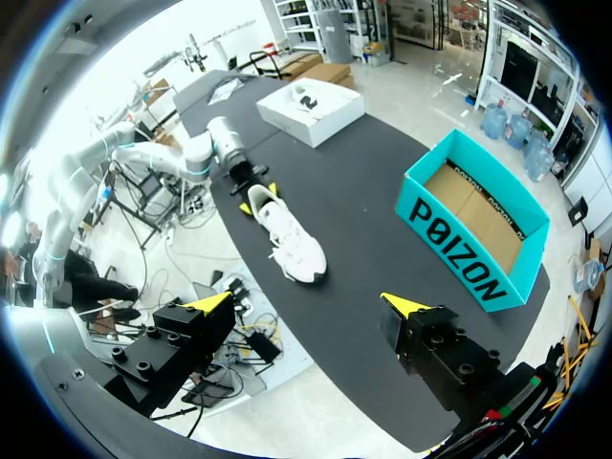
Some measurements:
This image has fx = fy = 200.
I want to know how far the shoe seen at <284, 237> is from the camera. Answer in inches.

17.9 inches

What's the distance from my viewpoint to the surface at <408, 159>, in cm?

58.6 centimeters

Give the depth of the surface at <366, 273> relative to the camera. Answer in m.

0.470 meters

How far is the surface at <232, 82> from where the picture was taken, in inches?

47.8 inches

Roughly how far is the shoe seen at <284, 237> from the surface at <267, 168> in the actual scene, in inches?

10.3 inches

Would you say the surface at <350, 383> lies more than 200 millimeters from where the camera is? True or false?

true

